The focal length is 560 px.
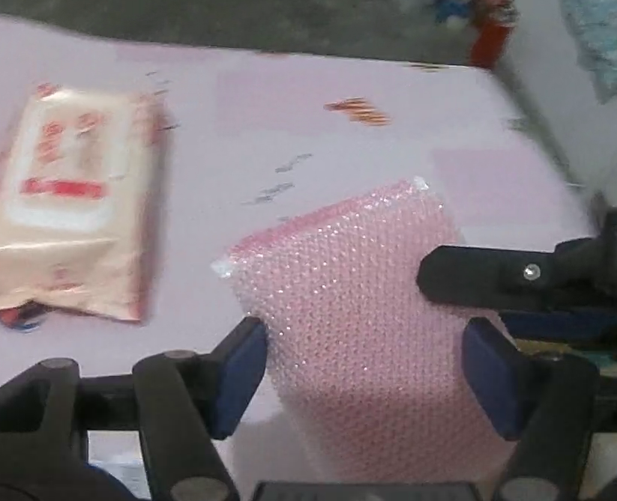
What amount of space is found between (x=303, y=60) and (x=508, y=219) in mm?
266

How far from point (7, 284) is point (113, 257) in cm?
7.5

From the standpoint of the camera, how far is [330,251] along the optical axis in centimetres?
16.2

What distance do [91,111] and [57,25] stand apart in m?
1.06

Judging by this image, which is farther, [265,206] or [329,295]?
[265,206]

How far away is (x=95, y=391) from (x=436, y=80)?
0.58 m

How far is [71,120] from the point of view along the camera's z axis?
1.230 feet

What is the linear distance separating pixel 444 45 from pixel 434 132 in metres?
1.10

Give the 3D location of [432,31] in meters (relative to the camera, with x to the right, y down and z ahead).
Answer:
(0.360, -0.641, 1.524)

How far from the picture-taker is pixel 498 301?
0.481 ft

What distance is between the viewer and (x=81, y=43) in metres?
0.49

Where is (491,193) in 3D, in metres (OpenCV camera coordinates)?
(0.175, -0.053, 0.515)

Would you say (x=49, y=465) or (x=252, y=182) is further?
(x=252, y=182)

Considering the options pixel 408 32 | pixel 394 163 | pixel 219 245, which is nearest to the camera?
pixel 219 245

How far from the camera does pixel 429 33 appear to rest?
1512mm

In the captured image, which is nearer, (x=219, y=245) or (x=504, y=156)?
(x=219, y=245)

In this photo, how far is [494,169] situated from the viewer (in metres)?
0.54

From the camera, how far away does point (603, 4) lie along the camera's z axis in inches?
42.62

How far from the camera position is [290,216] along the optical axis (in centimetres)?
44.5

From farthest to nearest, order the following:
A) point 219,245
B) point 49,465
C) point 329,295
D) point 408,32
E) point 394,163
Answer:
point 408,32 > point 394,163 > point 219,245 > point 329,295 > point 49,465

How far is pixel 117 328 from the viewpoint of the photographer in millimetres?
359

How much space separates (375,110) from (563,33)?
3.356 feet

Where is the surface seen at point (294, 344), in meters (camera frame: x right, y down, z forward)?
(-0.004, 0.027, 0.161)
